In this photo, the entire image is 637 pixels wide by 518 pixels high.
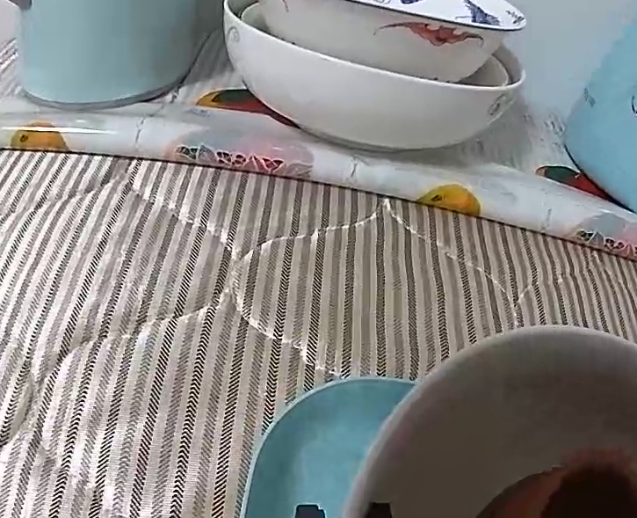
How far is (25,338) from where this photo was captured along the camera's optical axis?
217 mm

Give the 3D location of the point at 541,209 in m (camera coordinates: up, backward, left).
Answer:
(0.035, -0.314, -0.136)

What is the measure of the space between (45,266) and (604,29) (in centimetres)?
47.1

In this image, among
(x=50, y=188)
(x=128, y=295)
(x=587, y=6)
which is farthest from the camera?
(x=587, y=6)

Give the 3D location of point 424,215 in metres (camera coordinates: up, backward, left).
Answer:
(0.027, -0.315, -0.062)

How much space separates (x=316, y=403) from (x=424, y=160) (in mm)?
193

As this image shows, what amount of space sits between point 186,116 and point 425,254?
0.16 metres

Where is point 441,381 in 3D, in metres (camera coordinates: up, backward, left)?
(-0.024, -0.103, -0.024)

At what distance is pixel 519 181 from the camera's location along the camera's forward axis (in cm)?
32.8

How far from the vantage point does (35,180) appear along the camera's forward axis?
281 millimetres

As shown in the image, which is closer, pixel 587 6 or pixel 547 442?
pixel 547 442

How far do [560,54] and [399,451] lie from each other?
0.45 metres

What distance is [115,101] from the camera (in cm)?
33.0

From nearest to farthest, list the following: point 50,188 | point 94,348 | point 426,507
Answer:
1. point 426,507
2. point 94,348
3. point 50,188

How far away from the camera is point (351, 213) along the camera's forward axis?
30.4cm

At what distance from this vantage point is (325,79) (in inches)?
10.51

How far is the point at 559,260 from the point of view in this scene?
31.7cm

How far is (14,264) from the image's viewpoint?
0.791 feet

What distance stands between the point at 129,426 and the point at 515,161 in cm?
32.1

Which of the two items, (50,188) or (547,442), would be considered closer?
(547,442)

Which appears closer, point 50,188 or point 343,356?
point 343,356

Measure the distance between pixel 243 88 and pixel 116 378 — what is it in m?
0.24

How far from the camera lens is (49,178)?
28.4cm
